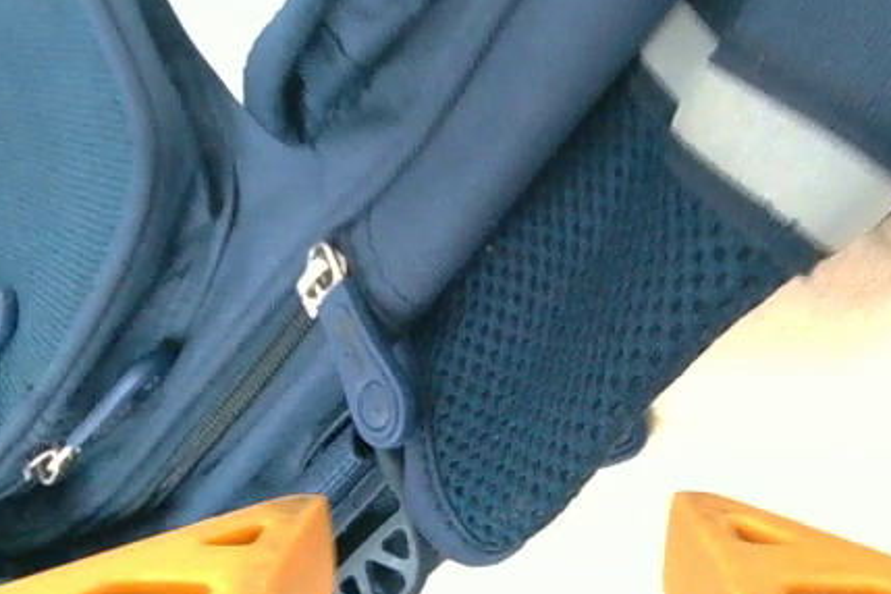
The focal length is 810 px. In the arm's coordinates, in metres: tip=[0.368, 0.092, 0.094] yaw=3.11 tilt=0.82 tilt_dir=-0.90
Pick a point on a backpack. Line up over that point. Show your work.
Backpack: at (329, 117)
Spot straight below the gripper: (735, 468)
Gap right in the picture ≈ -0.048 m
Gap up in the picture ≈ 0.065 m
Picture right, in the arm's axes = (cos(yaw), sin(yaw)) = (cos(3.11), sin(3.11)) = (-1.000, 0.032)
Picture up, in the arm's axes = (-sin(yaw), cos(yaw)) = (-0.032, -1.000)
Move = gap right · picture right + gap up · picture up = -0.048 · (-1.000, 0.032) + 0.065 · (-0.032, -1.000) = (0.046, -0.067) m
Goal = tip + move = (0.368, 0.092) + (0.046, -0.067) = (0.414, 0.025) m
Length of the move = √(0.046² + (-0.067)²) = 0.081 m
Already lined up (within 0.02 m)? 0.081 ≥ 0.02, so no
